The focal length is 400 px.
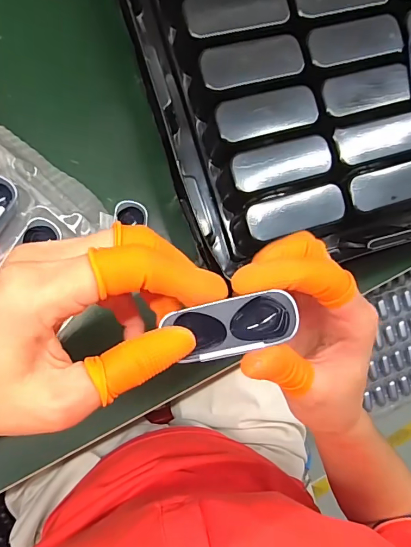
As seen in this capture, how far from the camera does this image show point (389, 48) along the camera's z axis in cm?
27.4

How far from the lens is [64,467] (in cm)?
44.8

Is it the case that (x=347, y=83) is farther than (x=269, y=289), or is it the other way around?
(x=347, y=83)

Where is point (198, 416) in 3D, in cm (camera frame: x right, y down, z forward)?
(-0.8, 18.9, 49.5)

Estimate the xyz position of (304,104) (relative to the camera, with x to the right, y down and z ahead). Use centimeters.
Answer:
(6.3, -10.2, 26.2)

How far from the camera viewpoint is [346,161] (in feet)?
0.859

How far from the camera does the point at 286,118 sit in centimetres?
26.1

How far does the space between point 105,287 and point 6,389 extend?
5.1cm

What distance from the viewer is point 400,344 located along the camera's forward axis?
98.2cm

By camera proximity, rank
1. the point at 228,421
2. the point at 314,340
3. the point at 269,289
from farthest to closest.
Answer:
the point at 228,421, the point at 314,340, the point at 269,289

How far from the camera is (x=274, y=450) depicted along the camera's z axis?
1.479 feet

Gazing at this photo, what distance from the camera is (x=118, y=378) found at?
0.152 metres

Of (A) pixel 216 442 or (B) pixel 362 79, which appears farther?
(A) pixel 216 442

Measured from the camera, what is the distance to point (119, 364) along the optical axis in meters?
0.153

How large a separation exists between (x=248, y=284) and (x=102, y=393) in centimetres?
7.4

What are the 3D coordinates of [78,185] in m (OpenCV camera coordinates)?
(-0.089, -0.059, 0.300)

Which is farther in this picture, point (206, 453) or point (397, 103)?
point (206, 453)

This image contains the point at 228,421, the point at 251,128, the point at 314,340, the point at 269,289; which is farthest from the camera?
the point at 228,421

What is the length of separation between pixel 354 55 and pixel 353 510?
1.167 feet

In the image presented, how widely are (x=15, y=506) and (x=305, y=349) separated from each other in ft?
1.533

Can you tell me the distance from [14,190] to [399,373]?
98.8cm

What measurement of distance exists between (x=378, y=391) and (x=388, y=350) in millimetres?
109

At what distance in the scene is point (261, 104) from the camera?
0.259 meters
